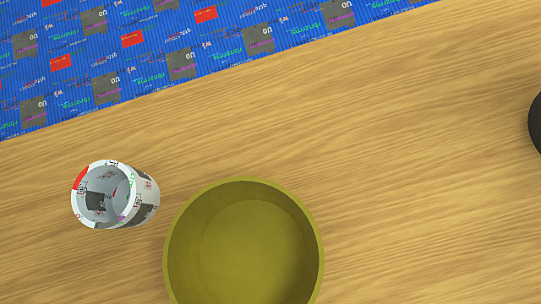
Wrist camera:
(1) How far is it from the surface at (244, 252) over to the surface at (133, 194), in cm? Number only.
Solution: 10.5
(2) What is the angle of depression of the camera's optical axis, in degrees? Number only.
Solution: 76
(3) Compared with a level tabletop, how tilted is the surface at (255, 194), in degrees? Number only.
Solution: 65
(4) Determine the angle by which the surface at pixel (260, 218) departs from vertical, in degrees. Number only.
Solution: 90
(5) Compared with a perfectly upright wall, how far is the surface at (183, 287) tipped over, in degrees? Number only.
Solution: 8
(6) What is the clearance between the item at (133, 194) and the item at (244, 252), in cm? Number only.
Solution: 3.5
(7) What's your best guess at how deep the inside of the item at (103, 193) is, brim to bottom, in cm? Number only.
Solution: 4.9
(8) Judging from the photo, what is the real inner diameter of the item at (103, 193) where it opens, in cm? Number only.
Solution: 4.7
